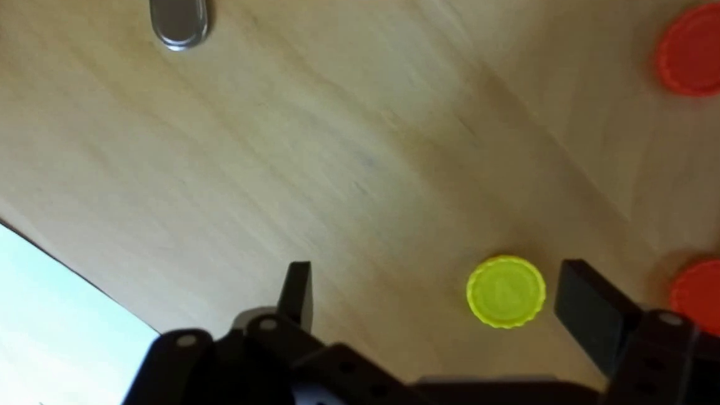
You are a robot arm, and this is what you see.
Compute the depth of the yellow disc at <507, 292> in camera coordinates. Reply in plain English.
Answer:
In camera coordinates, the yellow disc at <507, 292> has a depth of 194 millimetres.
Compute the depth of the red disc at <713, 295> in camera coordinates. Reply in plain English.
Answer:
In camera coordinates, the red disc at <713, 295> has a depth of 183 millimetres.
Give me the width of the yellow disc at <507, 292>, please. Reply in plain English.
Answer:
A grasp on the yellow disc at <507, 292> requires a jaw opening of about 33 millimetres.
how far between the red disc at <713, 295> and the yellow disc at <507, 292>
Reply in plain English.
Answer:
The estimated distance from the yellow disc at <507, 292> to the red disc at <713, 295> is 79 millimetres.
